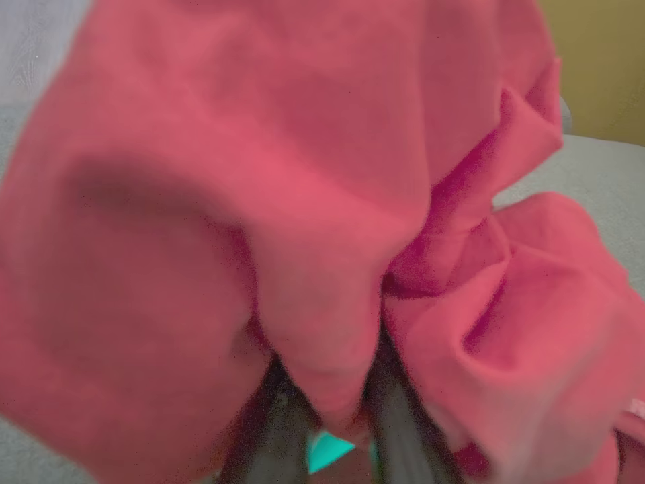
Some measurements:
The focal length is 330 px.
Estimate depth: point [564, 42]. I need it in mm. 685mm
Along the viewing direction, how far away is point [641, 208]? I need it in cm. 34.4cm
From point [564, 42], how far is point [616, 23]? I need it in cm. 9.4cm
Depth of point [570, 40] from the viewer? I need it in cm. 68.6cm
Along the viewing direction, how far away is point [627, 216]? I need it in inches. 12.7in
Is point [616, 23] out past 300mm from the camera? yes
